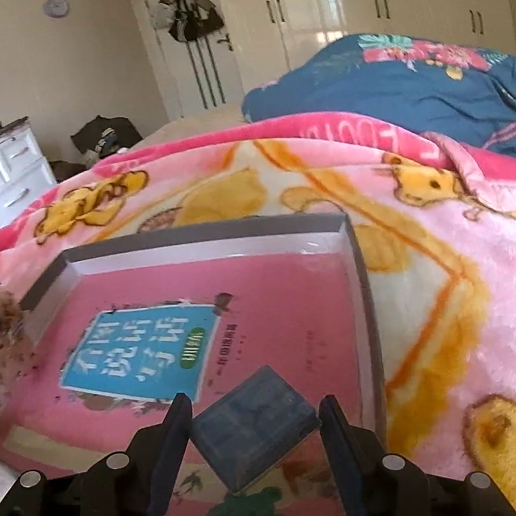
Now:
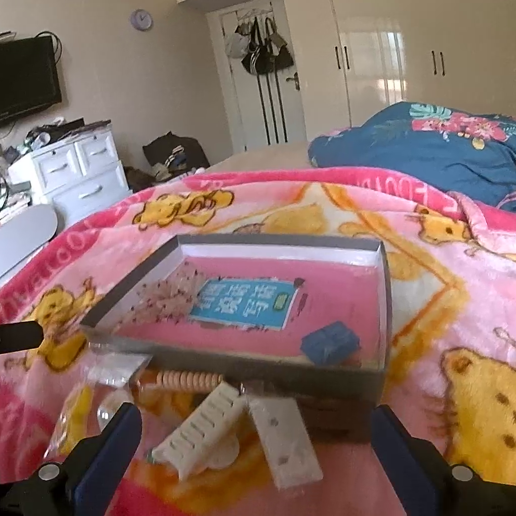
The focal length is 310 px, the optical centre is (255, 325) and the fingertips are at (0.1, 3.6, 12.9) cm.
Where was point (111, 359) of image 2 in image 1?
out of view
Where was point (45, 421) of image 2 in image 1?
out of view
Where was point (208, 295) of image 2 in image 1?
[95, 345]
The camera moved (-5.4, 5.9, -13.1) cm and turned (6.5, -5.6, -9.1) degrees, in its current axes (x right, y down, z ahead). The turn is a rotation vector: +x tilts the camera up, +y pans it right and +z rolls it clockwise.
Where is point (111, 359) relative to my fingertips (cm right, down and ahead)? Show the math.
Same point in image 1: out of view, so can't triangulate
Depth by eye ≈ 27.7 cm
Right of the camera ≈ -14.0 cm
Down from the camera ≈ 3.3 cm
Offset = (right, down, depth) − fingertips = (-14.0, 3.3, 27.7) − (0.1, 3.6, 12.9) = (-14.1, -0.3, 14.8) cm
Between the fingers? no
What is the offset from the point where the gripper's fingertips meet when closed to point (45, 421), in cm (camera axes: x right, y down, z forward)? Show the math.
Same point in image 1: out of view, so can't triangulate
Depth by eye ≈ 23.6 cm
Right of the camera ≈ -20.2 cm
Down from the camera ≈ 9.2 cm
Offset = (right, down, depth) − fingertips = (-20.2, 9.2, 23.6) − (0.1, 3.6, 12.9) = (-20.3, 5.6, 10.7) cm
Between the fingers? no
